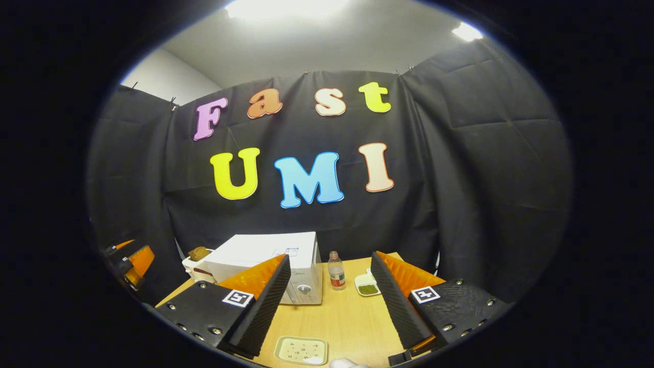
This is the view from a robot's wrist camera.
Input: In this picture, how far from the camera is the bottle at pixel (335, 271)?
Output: approx. 537 mm
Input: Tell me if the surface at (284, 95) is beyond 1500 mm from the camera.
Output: no
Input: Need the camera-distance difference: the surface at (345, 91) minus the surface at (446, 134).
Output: approx. 230 mm
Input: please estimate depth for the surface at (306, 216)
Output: approx. 872 mm
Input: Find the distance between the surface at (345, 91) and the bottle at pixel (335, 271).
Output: approx. 1110 mm
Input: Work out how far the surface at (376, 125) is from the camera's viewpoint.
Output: approx. 876 mm
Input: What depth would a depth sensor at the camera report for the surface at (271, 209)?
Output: approx. 864 mm
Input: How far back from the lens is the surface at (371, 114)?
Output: approx. 879 mm
